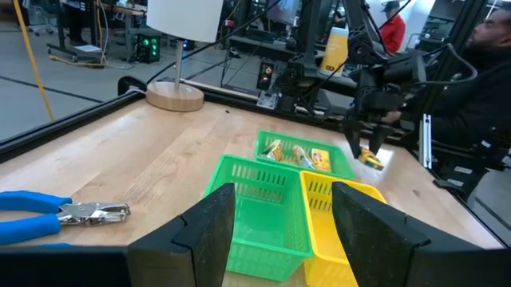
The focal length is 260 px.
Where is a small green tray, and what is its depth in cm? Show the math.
Location: (341, 168)
Opposite edges: (256, 144), (349, 165)
Size in pixels = √((349 − 256)² + (165 − 144)²) = 95 px
Real size ≈ 16.3 cm
Distance = focal length × real size ÷ size in pixels = 260 × 16.3 ÷ 95 = 44.6 cm
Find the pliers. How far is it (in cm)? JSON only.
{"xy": [65, 214], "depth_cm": 26.1}
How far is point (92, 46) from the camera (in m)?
3.792
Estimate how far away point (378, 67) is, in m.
0.545
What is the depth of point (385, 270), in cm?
6.9
